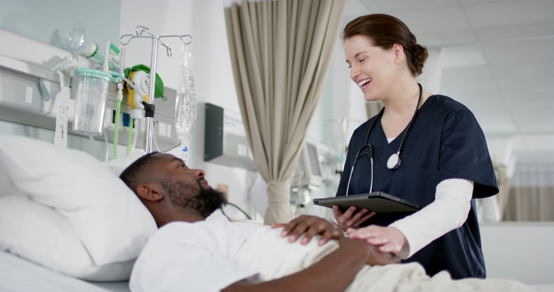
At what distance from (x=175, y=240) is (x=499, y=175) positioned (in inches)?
191

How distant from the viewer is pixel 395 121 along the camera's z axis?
1.72 metres

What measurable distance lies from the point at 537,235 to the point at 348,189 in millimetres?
2819

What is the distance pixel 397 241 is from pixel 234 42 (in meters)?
2.15

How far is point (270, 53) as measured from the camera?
3041 millimetres

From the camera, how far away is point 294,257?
1.18 meters

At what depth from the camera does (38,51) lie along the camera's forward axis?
1835mm

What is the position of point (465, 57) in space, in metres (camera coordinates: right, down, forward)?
(1.89, -0.89, 5.07)

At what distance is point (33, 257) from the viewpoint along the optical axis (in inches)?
47.8

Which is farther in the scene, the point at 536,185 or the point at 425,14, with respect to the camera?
the point at 536,185

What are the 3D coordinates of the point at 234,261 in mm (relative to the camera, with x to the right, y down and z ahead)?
(-102, 278, 1217)

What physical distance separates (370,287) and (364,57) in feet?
2.81

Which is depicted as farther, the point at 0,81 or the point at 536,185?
the point at 536,185

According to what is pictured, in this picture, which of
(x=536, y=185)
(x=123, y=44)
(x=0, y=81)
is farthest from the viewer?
(x=536, y=185)

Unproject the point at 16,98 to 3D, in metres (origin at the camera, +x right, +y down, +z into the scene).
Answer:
(-0.90, -0.17, 1.75)

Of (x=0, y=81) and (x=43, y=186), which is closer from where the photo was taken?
(x=43, y=186)

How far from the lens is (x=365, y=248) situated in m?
1.14

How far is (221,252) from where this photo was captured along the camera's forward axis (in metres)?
1.22

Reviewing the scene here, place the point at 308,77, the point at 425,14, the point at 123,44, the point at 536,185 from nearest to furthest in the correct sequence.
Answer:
1. the point at 123,44
2. the point at 308,77
3. the point at 425,14
4. the point at 536,185

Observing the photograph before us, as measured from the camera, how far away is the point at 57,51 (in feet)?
6.28

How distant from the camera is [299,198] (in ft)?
12.6

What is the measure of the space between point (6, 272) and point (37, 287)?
8cm

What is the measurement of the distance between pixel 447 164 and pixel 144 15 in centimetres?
177
